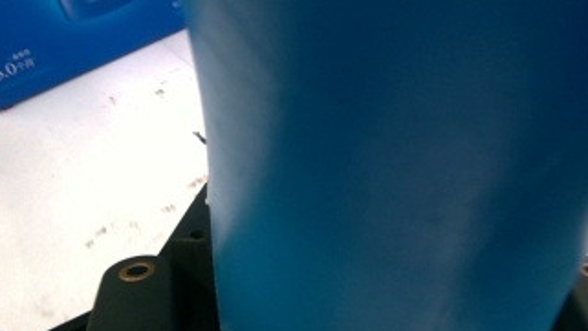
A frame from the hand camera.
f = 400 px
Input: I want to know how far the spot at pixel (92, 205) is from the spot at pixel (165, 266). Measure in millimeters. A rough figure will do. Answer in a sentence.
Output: A string stretched from the spot at pixel (92, 205) to the spot at pixel (165, 266) would measure 227 millimetres.
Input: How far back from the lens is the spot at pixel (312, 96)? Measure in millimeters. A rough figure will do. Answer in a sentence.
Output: The photo places the spot at pixel (312, 96) at a depth of 43 millimetres.
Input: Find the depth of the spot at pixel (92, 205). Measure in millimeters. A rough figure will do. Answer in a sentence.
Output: From where the picture was taken, the spot at pixel (92, 205) is about 274 millimetres away.
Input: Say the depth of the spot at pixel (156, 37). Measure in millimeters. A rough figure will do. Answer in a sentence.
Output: Seen from the camera, the spot at pixel (156, 37) lies at a depth of 409 millimetres.
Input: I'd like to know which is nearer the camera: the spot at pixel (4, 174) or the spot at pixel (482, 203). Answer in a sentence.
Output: In the comparison between the spot at pixel (4, 174) and the spot at pixel (482, 203), the closer to the camera is the spot at pixel (482, 203).
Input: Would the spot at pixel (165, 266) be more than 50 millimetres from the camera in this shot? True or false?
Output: True.
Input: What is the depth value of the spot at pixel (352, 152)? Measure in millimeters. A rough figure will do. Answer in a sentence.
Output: Along the camera's viewing axis, the spot at pixel (352, 152) is 45 millimetres out.
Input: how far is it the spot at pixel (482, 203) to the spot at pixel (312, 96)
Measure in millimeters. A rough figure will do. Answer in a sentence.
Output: The spot at pixel (482, 203) and the spot at pixel (312, 96) are 23 millimetres apart.
